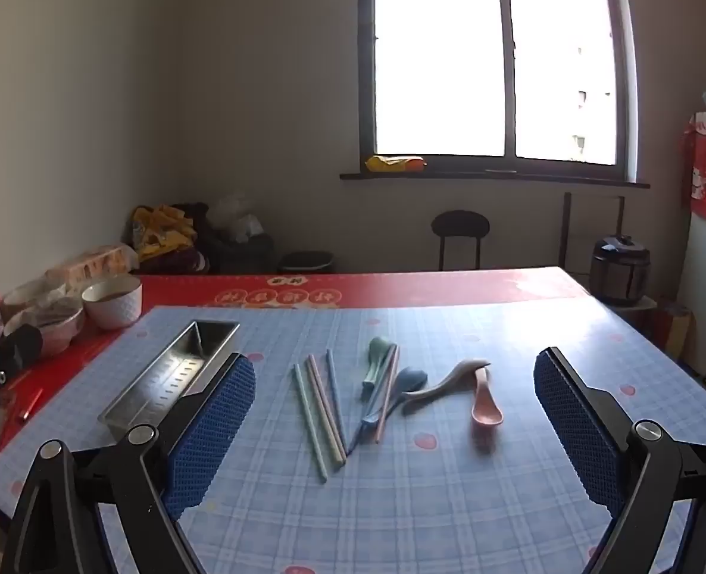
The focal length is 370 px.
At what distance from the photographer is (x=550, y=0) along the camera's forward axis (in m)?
1.242

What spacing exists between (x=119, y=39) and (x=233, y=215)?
33.71 inches

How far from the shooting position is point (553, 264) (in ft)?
5.145

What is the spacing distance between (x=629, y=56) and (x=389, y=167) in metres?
1.451

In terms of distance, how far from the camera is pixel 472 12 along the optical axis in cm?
131.6

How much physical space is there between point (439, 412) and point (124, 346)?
55.7 cm

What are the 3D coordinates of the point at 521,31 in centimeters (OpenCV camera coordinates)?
(79.3, -123.6, 133.3)

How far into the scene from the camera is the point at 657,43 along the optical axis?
108.1cm

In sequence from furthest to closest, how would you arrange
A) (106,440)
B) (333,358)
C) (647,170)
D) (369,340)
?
(647,170) → (369,340) → (333,358) → (106,440)

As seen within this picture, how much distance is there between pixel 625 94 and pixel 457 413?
195.3cm

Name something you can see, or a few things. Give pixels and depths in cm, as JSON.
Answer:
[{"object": "tray", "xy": [171, 382], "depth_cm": 49.1}]

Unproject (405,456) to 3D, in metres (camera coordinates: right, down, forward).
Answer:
(0.052, 0.180, 0.359)

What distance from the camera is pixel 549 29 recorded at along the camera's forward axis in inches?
51.53

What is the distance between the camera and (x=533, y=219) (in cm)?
150.9

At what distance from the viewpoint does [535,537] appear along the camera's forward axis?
0.770ft

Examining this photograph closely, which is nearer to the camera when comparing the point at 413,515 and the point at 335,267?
the point at 413,515

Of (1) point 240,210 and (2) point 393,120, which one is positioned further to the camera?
(2) point 393,120

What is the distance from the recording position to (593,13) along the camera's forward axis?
1231 millimetres
